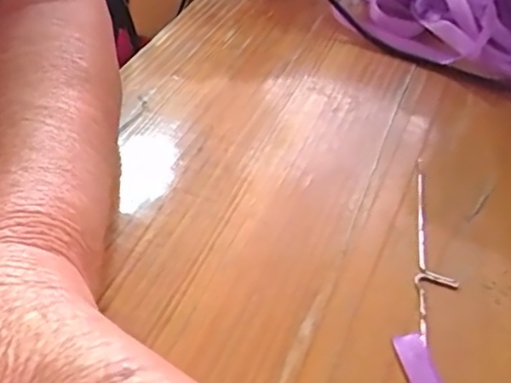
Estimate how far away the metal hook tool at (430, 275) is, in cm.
24.9
